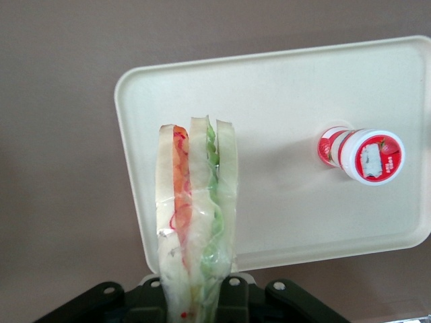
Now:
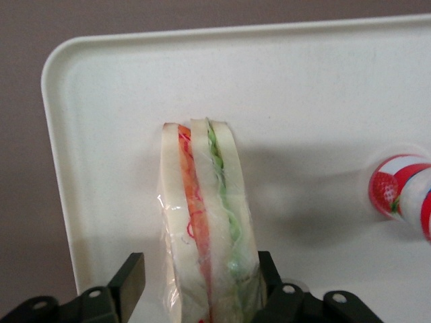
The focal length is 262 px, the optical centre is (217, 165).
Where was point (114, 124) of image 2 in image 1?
[158, 119]
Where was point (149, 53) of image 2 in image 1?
[178, 74]
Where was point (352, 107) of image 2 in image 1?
[303, 99]
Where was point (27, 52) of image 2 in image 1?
[101, 78]
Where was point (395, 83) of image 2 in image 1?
[327, 84]
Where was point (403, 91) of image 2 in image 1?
[332, 88]
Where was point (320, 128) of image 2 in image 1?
[285, 113]
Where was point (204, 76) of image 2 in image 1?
[212, 86]
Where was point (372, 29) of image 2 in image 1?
[311, 52]
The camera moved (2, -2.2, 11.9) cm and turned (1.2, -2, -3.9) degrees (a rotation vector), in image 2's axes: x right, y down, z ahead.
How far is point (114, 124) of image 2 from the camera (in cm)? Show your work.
In image 1: (158, 119)
Lens distortion: small
With the camera's turn undone = (158, 119) rotated by (-1.2, 2, 3.9) degrees = (171, 121)
Parallax in x = 171 - 114 = 57 px
Pixels from centre = 171 - 217 = -46 px
Depth = (focal length × move right - pixels from centre × move ahead) / parallax = (262 × 2 - (-46) × 11.9) / 57 = (524 - (-547.4)) / 57 = 1071.4 / 57 = 18.8 cm
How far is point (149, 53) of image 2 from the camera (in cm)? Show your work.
In image 1: (178, 74)
Lens distortion: small
With the camera's turn undone = (178, 74) rotated by (-1.2, 2, 3.9) degrees = (194, 78)
Parallax in x = 194 - 149 = 45 px
Pixels from centre = 194 - 217 = -23 px
Depth = (focal length × move right - pixels from centre × move ahead) / parallax = (262 × 2 - (-23) × 11.9) / 45 = (524 - (-273.7)) / 45 = 797.7 / 45 = 17.7 cm
